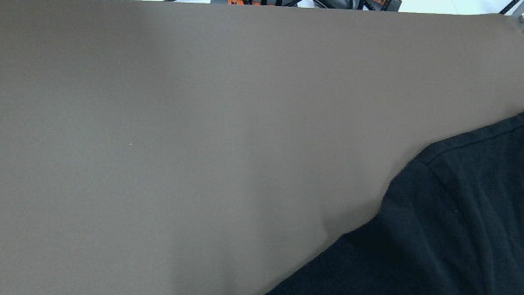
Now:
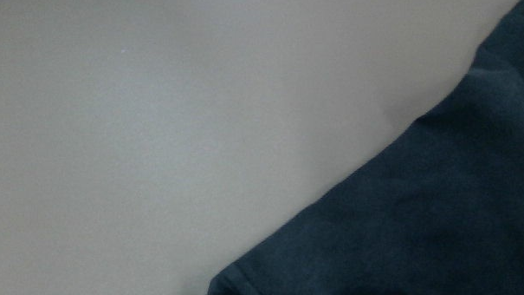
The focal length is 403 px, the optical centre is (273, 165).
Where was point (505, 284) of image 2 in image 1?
out of view
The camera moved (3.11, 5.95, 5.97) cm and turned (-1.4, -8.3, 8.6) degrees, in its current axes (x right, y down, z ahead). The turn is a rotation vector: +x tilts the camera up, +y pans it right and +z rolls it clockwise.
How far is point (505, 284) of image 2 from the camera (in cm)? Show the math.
In image 1: out of view, so can't triangulate
Depth ≈ 17.9 cm
